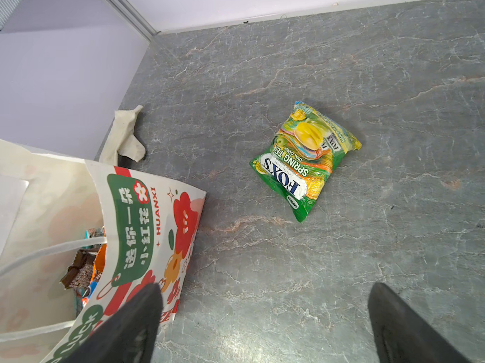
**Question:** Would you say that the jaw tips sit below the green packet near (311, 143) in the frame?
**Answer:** yes

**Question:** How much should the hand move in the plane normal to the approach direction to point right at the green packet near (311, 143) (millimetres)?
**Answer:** 74 right and 53 down

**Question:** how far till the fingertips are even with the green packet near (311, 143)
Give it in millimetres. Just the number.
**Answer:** 268

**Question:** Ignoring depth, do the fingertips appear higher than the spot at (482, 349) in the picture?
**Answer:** yes

